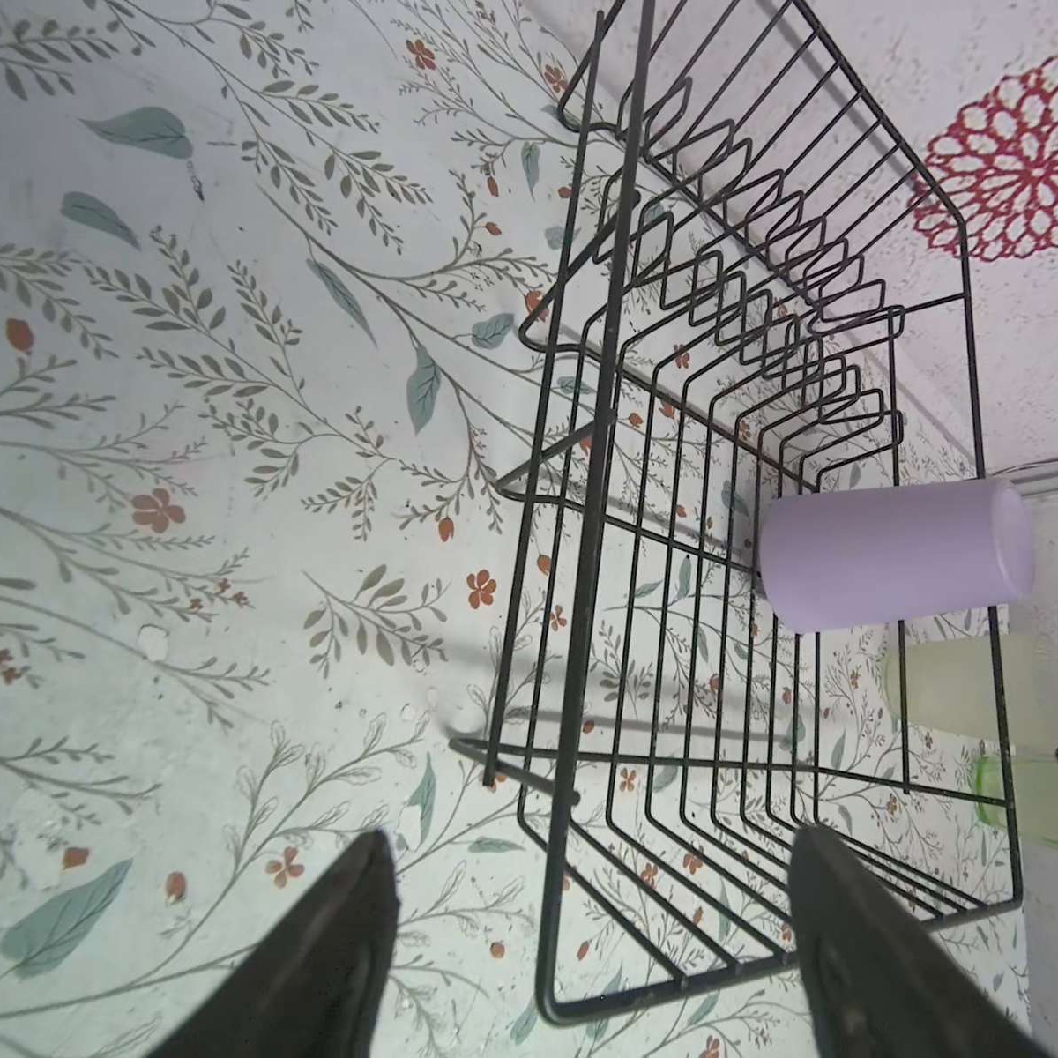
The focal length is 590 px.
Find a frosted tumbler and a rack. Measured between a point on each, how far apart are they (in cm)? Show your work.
Frosted tumbler: at (871, 556), depth ≈ 34.2 cm
Rack: at (718, 328), depth ≈ 40.5 cm
Offset in the image plane ≈ 16.3 cm
Depth offset = 40.5 - 34.2 = 6.3 cm
Straight-line distance = √(offset in the image plane² + depth offset²) = √(16.3² + 6.3²) = 17.5 cm
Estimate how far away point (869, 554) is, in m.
0.341
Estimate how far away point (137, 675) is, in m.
0.197
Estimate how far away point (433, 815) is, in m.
0.252
